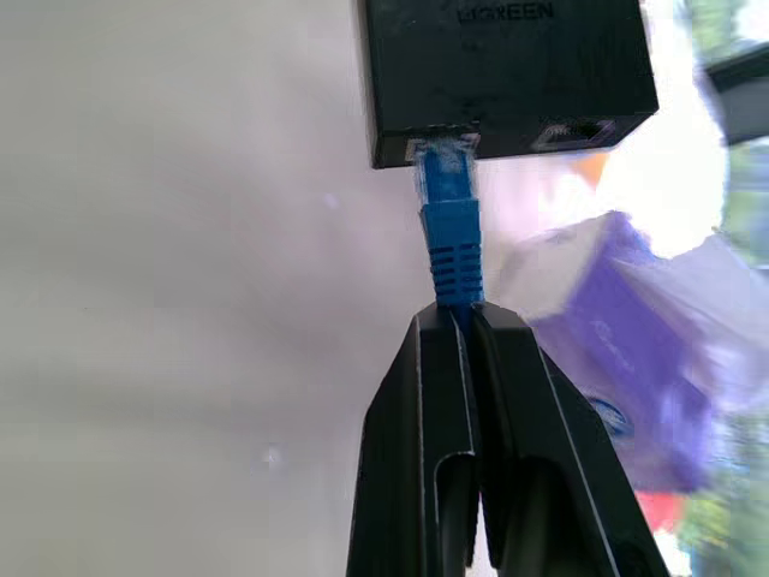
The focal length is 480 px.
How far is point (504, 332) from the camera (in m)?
0.077
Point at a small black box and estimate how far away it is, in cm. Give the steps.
Pixel: (548, 75)
Opposite edges: (367, 84), (648, 58)
Span in pixels = √((648 - 367)² + (84 - 58)²) = 282 px
Physical span ≈ 5.4 cm
Distance from the camera = focal length · physical span / span in pixels = 480 · 5.4 / 282 = 9.2 cm
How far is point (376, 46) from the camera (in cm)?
8.4
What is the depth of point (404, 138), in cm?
8.6
